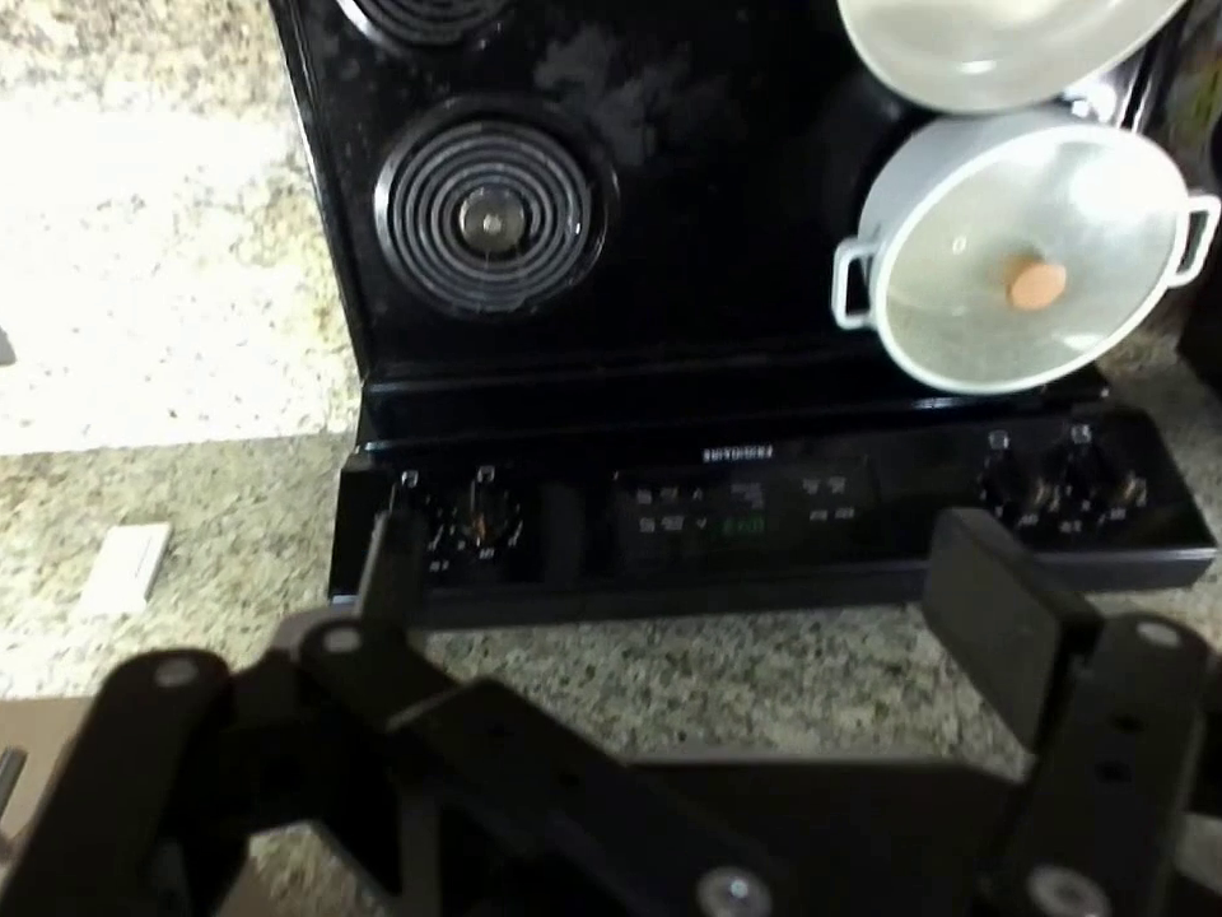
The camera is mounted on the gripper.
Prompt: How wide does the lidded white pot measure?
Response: Approx. 9.5 inches.

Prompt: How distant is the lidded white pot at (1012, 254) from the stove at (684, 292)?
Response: Approx. 11.4 inches.

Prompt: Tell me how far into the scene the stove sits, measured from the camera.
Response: Approx. 37.0 inches.

